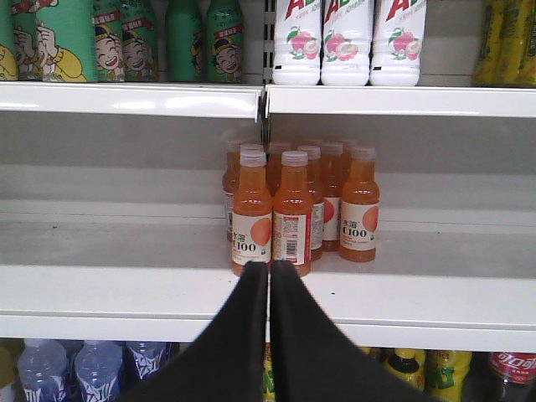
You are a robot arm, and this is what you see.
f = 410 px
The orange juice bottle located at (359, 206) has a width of 0.059 m.
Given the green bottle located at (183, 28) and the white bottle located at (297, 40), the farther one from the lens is the green bottle.
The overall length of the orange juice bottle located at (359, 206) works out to 0.196 m.
